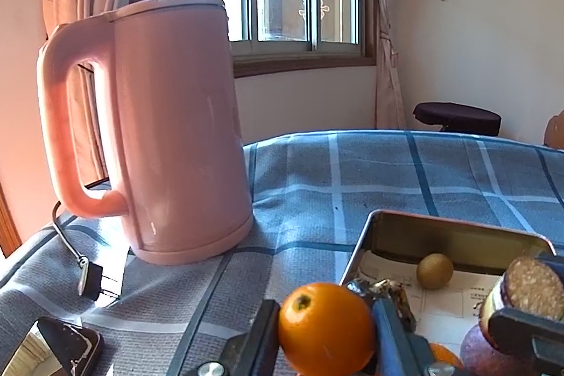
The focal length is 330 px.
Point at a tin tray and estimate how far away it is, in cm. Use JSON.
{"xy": [449, 234], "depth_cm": 24.5}
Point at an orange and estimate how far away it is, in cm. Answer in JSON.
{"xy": [325, 331], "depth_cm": 9.7}
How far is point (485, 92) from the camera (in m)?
2.126
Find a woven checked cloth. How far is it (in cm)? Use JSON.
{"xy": [443, 175], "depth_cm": 38.0}
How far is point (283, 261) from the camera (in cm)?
27.3
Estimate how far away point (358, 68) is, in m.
2.016
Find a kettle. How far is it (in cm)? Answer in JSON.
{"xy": [163, 126], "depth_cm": 22.7}
